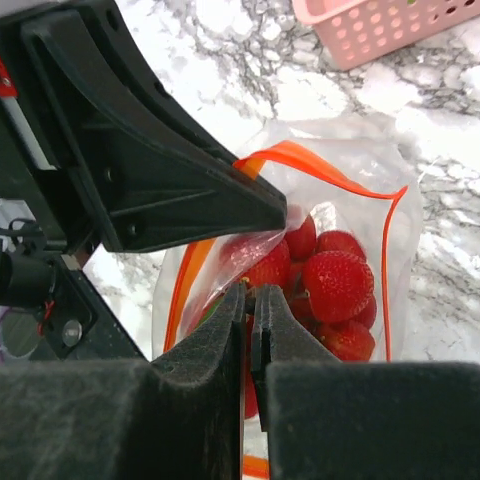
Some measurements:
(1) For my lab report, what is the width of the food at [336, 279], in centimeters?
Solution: 3.4 cm.
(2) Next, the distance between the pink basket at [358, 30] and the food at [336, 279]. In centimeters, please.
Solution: 24.7 cm.
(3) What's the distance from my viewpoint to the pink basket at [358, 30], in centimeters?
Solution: 33.0 cm.
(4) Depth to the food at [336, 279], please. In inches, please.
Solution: 7.4 in.
